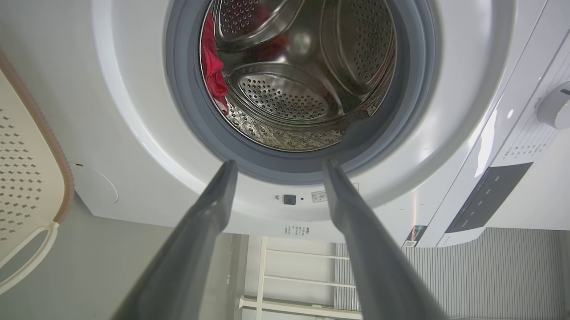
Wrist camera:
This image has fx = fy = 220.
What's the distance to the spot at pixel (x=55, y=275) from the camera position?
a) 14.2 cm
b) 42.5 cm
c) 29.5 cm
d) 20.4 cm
b
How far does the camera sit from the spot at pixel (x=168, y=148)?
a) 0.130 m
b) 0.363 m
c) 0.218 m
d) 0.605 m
b
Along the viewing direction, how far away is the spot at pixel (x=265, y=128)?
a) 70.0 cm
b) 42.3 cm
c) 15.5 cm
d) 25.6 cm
a
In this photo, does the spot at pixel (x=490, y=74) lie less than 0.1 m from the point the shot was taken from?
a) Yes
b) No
b
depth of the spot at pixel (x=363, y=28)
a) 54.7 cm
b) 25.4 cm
a
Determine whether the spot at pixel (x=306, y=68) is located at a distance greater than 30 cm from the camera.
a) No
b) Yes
b
